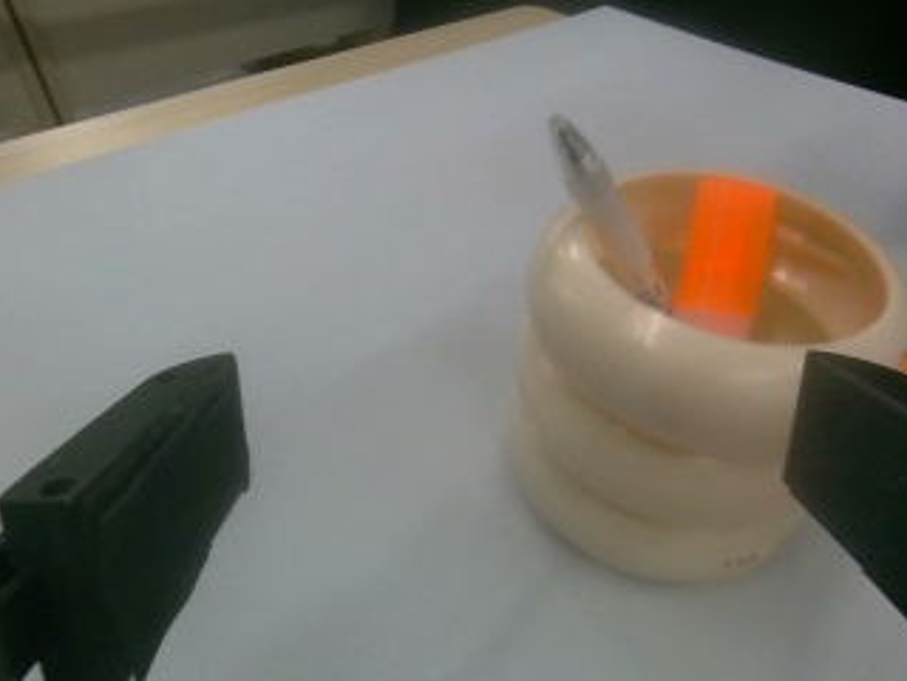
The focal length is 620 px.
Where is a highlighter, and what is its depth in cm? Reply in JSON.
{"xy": [729, 236], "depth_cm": 18.3}
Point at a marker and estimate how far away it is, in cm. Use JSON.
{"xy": [582, 168], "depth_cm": 15.4}
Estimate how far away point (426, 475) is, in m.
0.224
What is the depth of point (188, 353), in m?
0.262
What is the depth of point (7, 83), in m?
1.213
